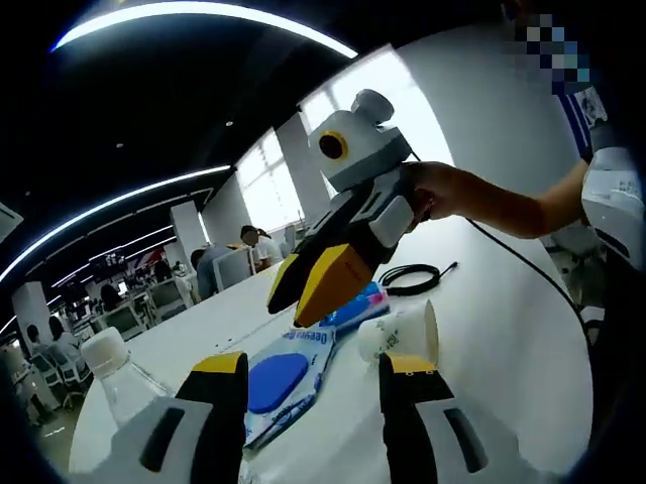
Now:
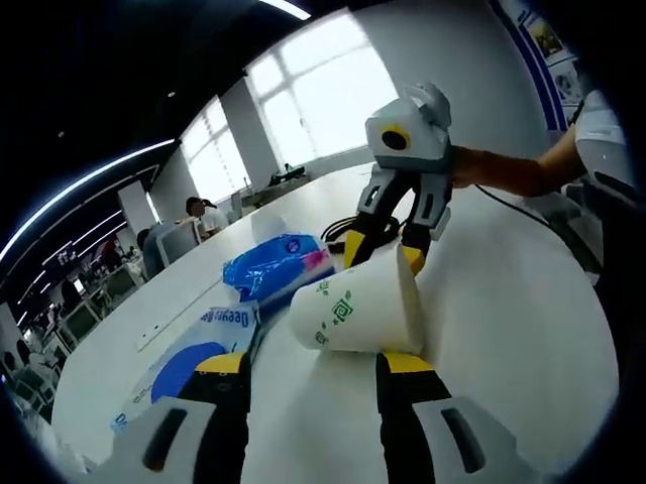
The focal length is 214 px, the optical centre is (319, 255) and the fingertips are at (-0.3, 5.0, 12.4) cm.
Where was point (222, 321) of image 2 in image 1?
[304, 338]
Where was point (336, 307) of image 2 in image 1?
[388, 338]
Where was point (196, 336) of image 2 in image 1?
[281, 348]
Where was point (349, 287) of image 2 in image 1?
[397, 326]
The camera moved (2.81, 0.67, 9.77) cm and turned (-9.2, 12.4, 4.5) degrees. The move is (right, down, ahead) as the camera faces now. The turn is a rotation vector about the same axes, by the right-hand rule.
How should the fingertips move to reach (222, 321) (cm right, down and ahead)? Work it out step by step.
Same point in image 1: (304, 338)
Lens distortion: too large to triangulate
Depth by eye ≈ 21.9 cm
Right of the camera ≈ -11.1 cm
Down from the camera ≈ 7.6 cm
Offset = (right, down, depth) − fingertips = (-11.1, 7.6, 21.9) − (-0.3, 5.0, 12.4) = (-10.8, 2.6, 9.5) cm
Would closing now pinch that exact spot? no
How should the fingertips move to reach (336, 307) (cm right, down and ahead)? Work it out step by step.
Same point in image 1: (388, 338)
Lens distortion: too large to triangulate
Depth by eye ≈ 13.4 cm
Right of the camera = (x − centre x) × depth / focal length = (336 − 319) × 13.4 / 214 = 1.1 cm
Down from the camera = (y − centre y) × depth / focal length = (307 − 255) × 13.4 / 214 = 3.3 cm
Offset = (right, down, depth) − fingertips = (1.1, 3.3, 13.4) − (-0.3, 5.0, 12.4) = (1.4, -1.7, 1.0) cm
Would closing now pinch that exact spot? maybe
